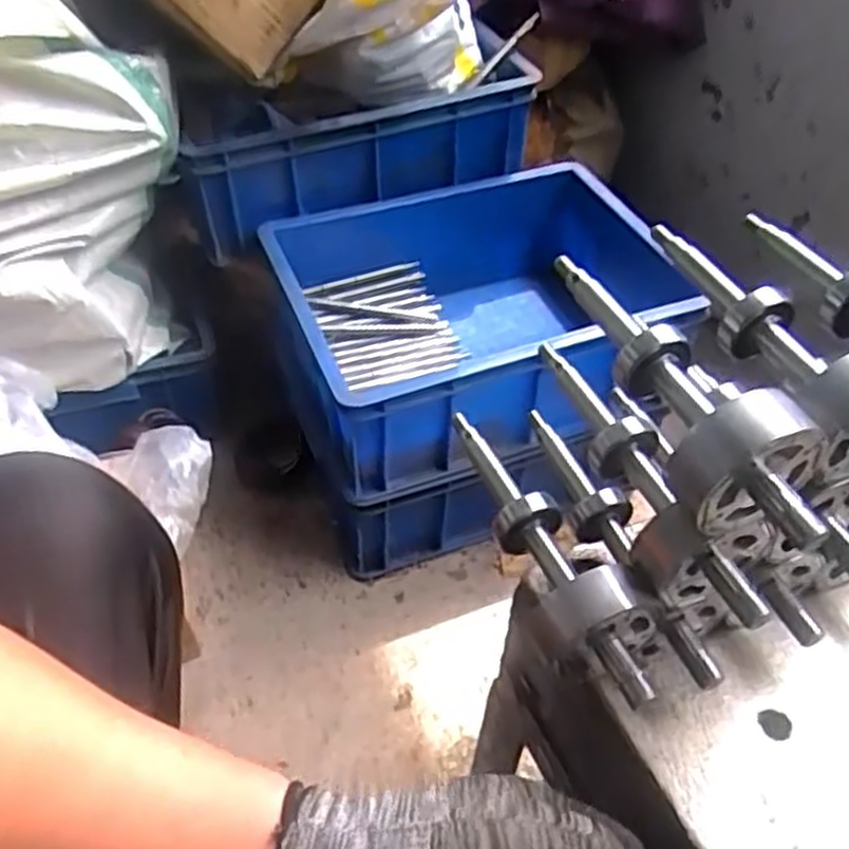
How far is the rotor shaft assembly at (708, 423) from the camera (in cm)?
31.8
